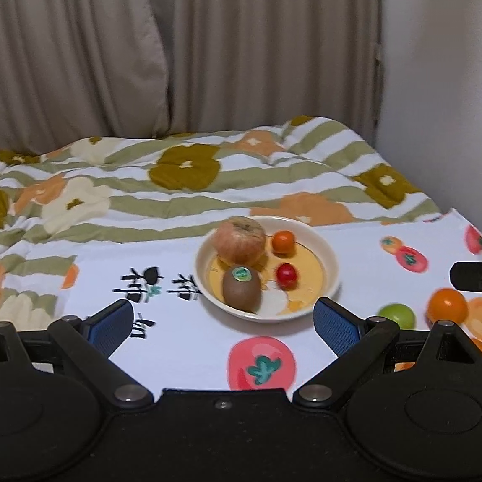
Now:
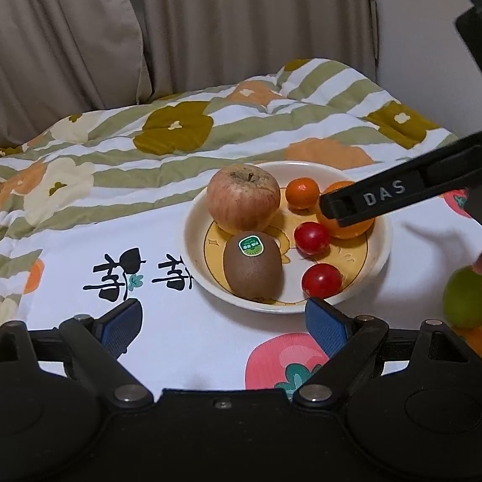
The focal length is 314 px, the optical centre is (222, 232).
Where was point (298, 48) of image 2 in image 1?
[305, 102]
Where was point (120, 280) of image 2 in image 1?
[142, 288]
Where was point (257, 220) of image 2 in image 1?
[248, 258]
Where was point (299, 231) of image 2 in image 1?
[277, 269]
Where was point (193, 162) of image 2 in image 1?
[199, 201]
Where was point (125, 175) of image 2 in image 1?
[138, 203]
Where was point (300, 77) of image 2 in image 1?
[302, 132]
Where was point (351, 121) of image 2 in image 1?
[340, 180]
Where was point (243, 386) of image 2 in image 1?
[226, 366]
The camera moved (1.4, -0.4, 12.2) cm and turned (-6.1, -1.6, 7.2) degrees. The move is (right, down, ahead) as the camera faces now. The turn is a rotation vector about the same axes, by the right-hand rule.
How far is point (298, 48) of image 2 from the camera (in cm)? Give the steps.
Same point in image 1: (305, 102)
Lens distortion: too large to triangulate
Depth ≈ 117.1 cm
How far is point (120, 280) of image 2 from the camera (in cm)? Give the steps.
Same point in image 1: (142, 288)
Lens distortion: too large to triangulate
Depth ≈ 30.5 cm
